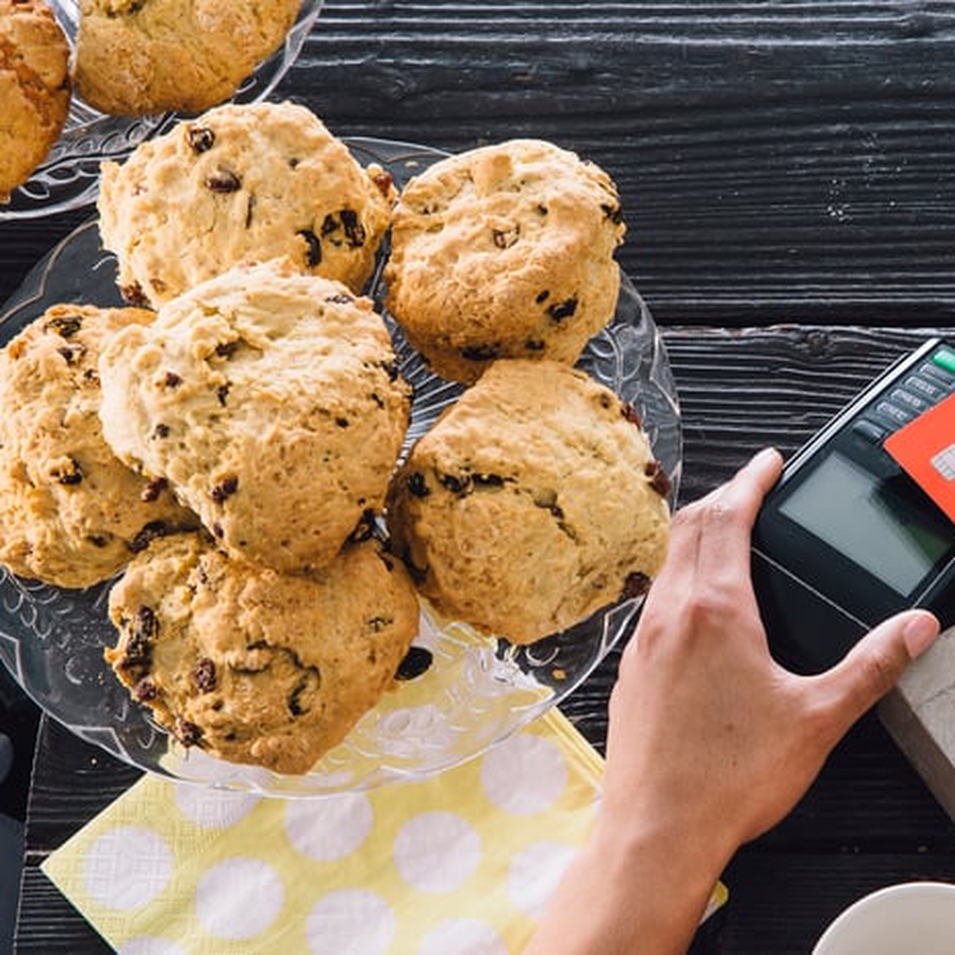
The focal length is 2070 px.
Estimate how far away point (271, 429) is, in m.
0.679
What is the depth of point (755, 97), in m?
0.981
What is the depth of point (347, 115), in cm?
98.3
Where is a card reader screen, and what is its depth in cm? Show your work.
Position in the image: (867, 523)
Endpoints: (802, 482), (933, 564)
Size in pixels = √((933 − 802)² + (564 − 482)²) = 155 px
Physical size ≈ 6.6 cm
Depth = focal length × physical size / size in pixels = 2070 × 6.6 / 155 = 88.1 cm
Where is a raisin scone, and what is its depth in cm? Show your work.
Position in the image: (261, 410)
Endpoints: (126, 328), (384, 492)
Size in pixels = √((384 − 126)² + (492 − 328)²) = 306 px
Physical size ≈ 10.1 cm
Depth = focal length × physical size / size in pixels = 2070 × 10.1 / 306 = 68.3 cm
